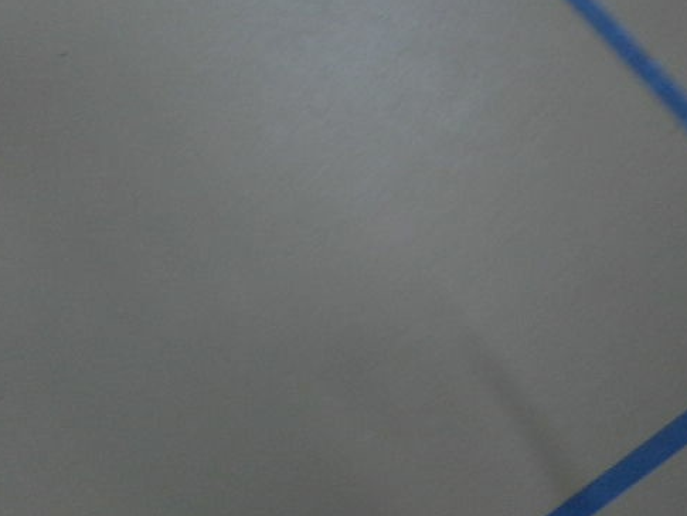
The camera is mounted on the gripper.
Give the depth of the spot at (611, 217) relative to the camera.
0.272 metres.
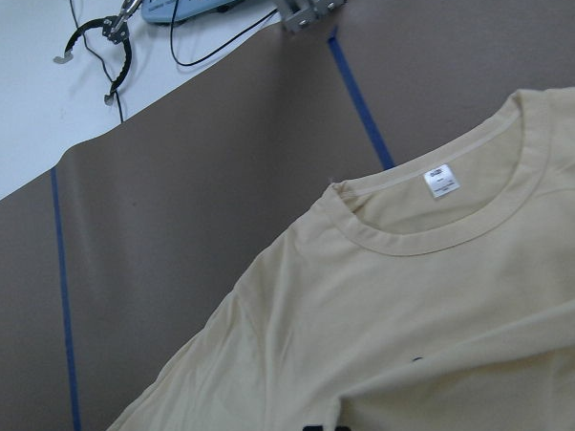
Give the depth of the spot at (267, 17) relative to the camera.
0.625 metres.
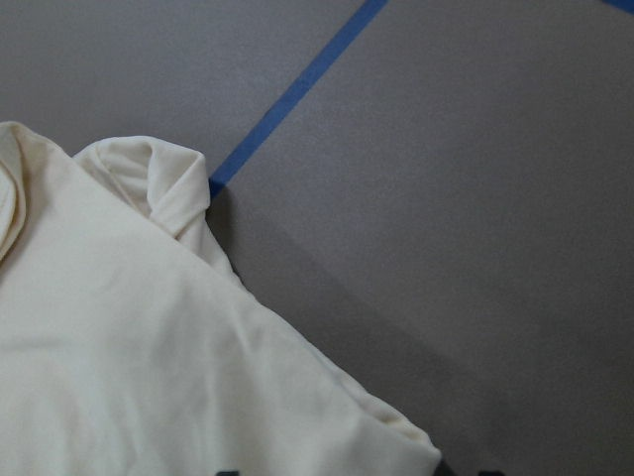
Give the depth of the spot at (324, 130) relative to the camera.
0.218 metres.
